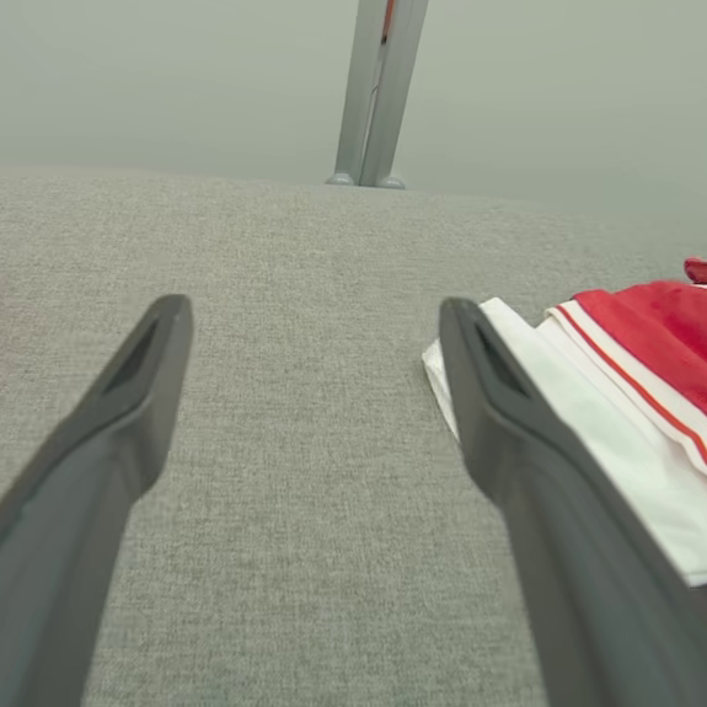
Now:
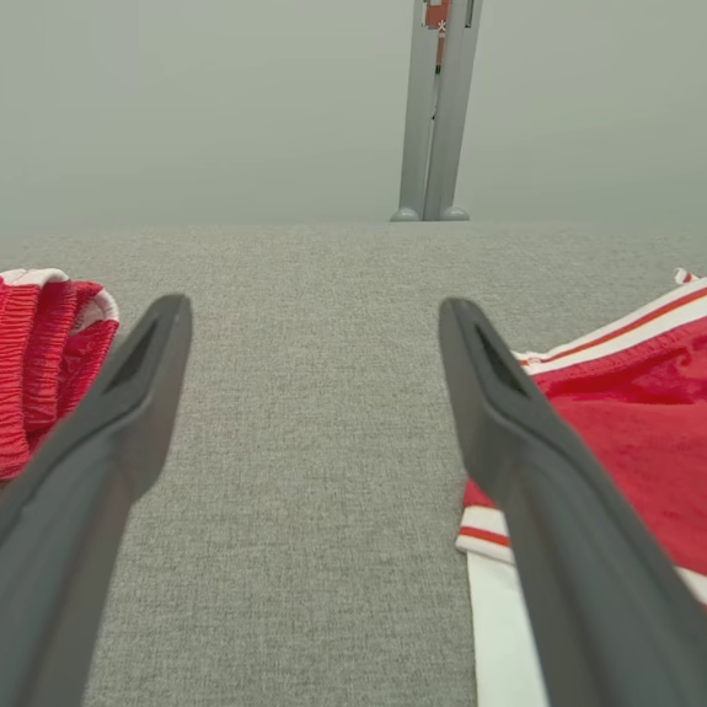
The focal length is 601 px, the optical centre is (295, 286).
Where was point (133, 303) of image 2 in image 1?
[6, 247]
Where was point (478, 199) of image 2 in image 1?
[412, 167]
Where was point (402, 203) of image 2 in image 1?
[338, 167]
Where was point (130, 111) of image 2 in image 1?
[49, 38]
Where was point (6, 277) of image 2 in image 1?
out of view
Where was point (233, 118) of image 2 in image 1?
[163, 58]
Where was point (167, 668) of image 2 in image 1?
out of view
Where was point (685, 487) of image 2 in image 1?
hidden
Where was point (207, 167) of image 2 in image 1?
[131, 109]
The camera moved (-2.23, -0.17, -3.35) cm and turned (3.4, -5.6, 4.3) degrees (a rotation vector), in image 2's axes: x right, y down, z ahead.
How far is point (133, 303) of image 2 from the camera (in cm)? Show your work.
Same point in image 1: (6, 247)
Lens distortion: small
Without the rotation = (6, 247) rotated by (-3.4, 5.6, -4.3) degrees = (75, 302)
Disparity in x = 75 - 133 = -58 px
Pixels from centre = 75 - 295 = -220 px
Depth = (focal length × move right - pixels from centre × move ahead) / disparity = (601 × (-2.23) - (-220) × (-3.35)) / (-58) = (-1340.23 - 737) / (-58) = -2077.23 / (-58) = 35.8 cm
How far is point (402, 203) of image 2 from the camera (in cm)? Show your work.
Same point in image 1: (338, 167)
Lens distortion: small
Without the rotation = (338, 167) rotated by (-3.4, 5.6, -4.3) degrees = (389, 197)
Disparity in x = 389 - 402 = -13 px
Pixels from centre = 389 - 295 = 94 px
Depth = (focal length × move right - pixels from centre × move ahead) / disparity = (601 × (-2.23) - 94 × (-3.35)) / (-13) = (-1340.23 - (-314.9)) / (-13) = -1025.33 / (-13) = 78.9 cm
